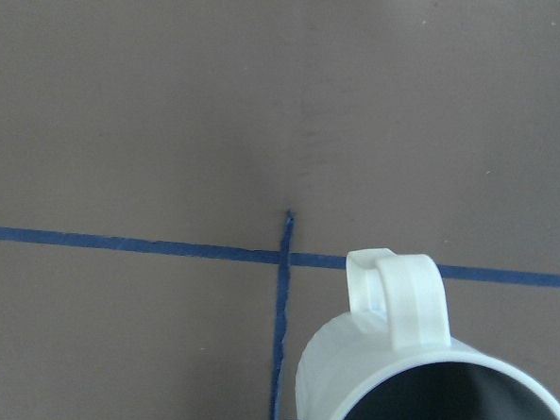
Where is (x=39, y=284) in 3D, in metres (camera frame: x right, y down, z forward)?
(-0.182, 0.057, 0.330)

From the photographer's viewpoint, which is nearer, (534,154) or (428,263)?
(428,263)

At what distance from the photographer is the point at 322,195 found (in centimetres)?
33.1

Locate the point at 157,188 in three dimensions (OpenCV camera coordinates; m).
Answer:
(-0.092, -0.016, 0.330)

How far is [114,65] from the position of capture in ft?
1.079

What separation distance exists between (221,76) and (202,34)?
0.034m

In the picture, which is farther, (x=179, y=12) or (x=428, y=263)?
(x=179, y=12)

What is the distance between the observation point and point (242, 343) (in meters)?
0.332

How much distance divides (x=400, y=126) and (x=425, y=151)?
2.6cm

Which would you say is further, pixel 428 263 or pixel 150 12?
pixel 150 12

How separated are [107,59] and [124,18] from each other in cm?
3.3

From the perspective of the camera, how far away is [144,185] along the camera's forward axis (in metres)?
0.330

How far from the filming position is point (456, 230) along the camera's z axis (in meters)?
0.330

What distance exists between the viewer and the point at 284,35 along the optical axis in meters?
0.328

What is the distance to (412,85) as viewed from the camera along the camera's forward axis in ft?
1.078

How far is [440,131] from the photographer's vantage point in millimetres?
329

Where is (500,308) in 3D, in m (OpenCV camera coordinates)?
(0.166, 0.074, 0.331)

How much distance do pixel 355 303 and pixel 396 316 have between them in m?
0.067

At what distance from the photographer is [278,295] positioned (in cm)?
33.1

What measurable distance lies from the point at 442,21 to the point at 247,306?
258 millimetres

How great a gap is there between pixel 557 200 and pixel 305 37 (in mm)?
225
